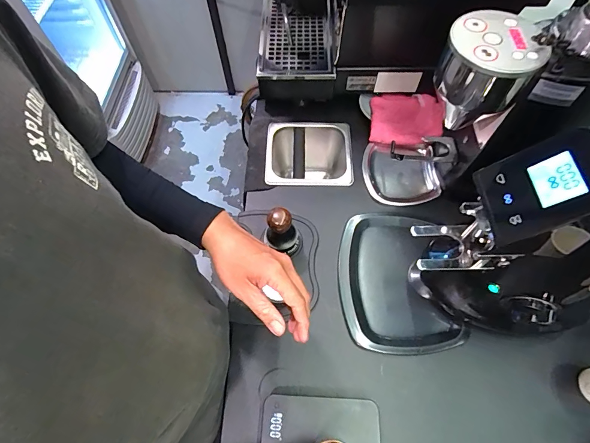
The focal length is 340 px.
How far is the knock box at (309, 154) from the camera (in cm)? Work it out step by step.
Opposite edges: (265, 154), (351, 154)
Physical size ≈ 19.4 cm
Size in pixels = 351 − 265 = 86 px
Depth = focal length × physical size ÷ size in pixels = 340 × 19.4 ÷ 86 = 76.7 cm
